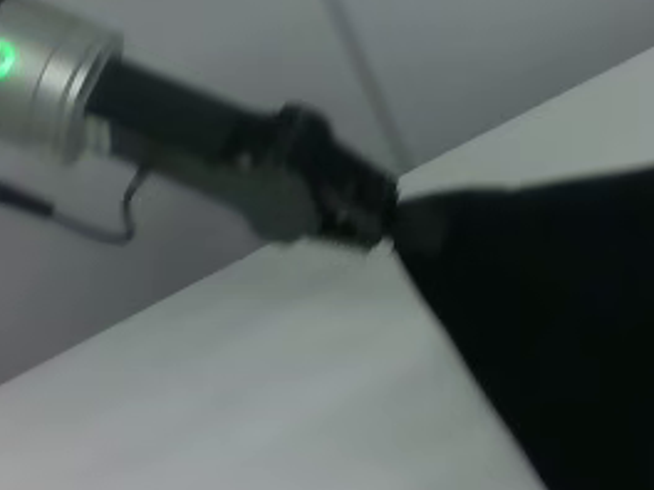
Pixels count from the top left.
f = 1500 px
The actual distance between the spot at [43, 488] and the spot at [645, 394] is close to 26.7 cm.
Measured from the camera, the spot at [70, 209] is 82.1 cm away.
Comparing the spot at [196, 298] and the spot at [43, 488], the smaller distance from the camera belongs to the spot at [43, 488].
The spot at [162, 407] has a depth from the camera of 66.4 cm.
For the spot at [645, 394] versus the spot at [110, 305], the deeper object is the spot at [110, 305].
